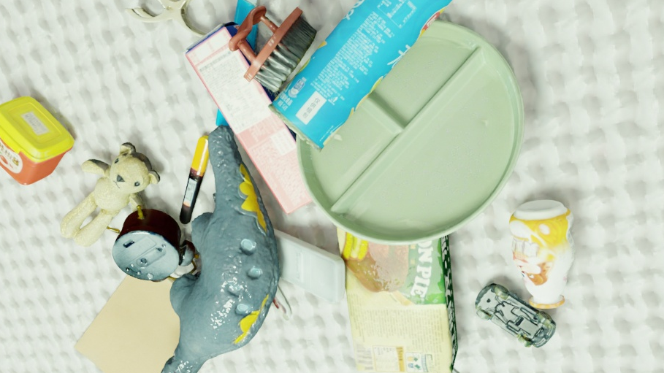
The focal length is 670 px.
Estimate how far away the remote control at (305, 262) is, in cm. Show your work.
Edges: (275, 230), (340, 301)
Real size parallel to the image plane ≈ 11.3 cm
Size in pixels = √((340 − 275)² + (301 − 230)²) = 96 px
Distance from the camera = focal length × real size ÷ size in pixels = 670 × 11.3 ÷ 96 = 78.9 cm
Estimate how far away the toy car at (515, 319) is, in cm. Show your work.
Edges: (478, 293), (550, 338)
Real size parallel to the image plane ≈ 9.4 cm
Size in pixels = √((550 − 478)² + (338 − 293)²) = 85 px
Distance from the camera = focal length × real size ÷ size in pixels = 670 × 9.4 ÷ 85 = 74.1 cm
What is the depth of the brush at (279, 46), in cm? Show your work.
Edges: (296, 7), (247, 80)
Real size parallel to the image plane ≈ 8.8 cm
Size in pixels = √((296 − 247)² + (80 − 7)²) = 88 px
Distance from the camera = focal length × real size ÷ size in pixels = 670 × 8.8 ÷ 88 = 67.0 cm
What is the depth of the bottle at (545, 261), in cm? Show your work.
Edges: (540, 199), (542, 309)
Real size parallel to the image plane ≈ 11.4 cm
Size in pixels = √((542 − 540)² + (309 − 199)²) = 110 px
Distance from the camera = focal length × real size ÷ size in pixels = 670 × 11.4 ÷ 110 = 69.4 cm
